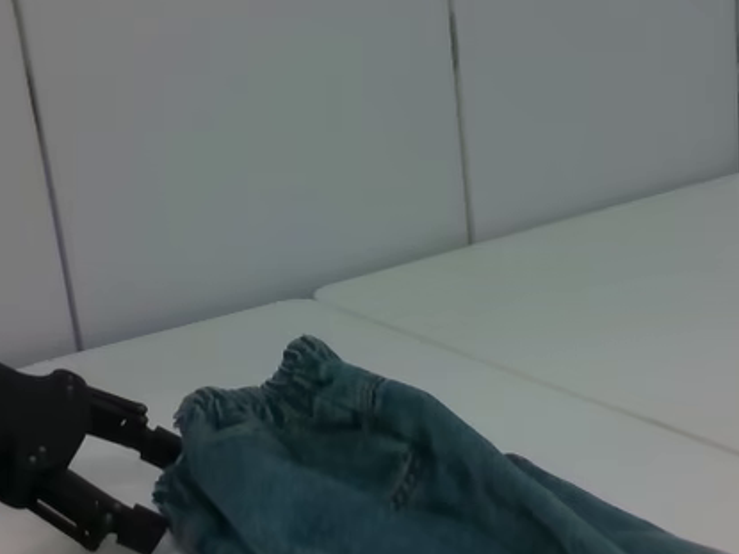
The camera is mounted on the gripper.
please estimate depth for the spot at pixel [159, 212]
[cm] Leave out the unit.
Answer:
85.9
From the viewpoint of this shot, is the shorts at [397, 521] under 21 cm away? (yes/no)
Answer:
no
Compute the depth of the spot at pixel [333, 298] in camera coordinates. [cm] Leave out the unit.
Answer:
91.0
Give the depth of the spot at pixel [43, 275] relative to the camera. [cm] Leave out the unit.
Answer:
82.7
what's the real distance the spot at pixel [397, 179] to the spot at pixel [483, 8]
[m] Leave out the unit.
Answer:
0.173
